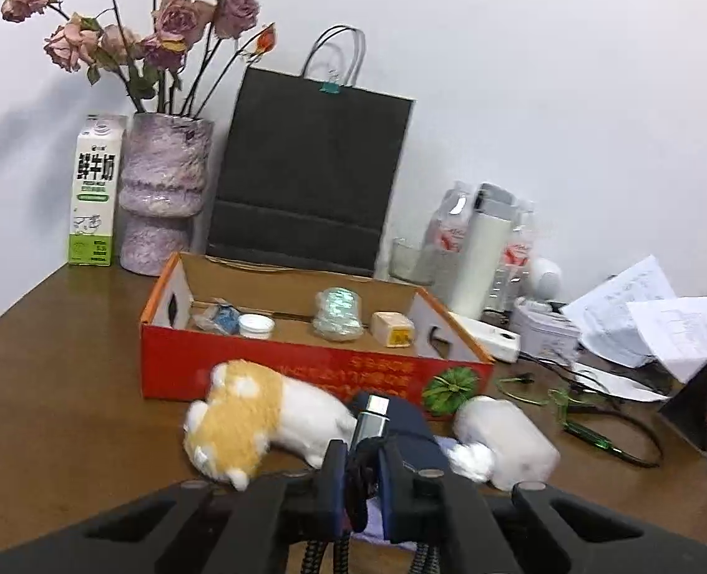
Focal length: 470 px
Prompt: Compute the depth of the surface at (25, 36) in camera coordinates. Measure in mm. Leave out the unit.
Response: 592

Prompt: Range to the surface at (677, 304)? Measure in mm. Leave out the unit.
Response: 743

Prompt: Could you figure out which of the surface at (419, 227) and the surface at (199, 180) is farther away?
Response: surface at (419, 227)

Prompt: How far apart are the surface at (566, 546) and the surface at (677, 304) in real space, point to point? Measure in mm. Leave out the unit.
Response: 902

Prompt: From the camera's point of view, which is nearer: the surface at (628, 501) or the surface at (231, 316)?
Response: surface at (628, 501)

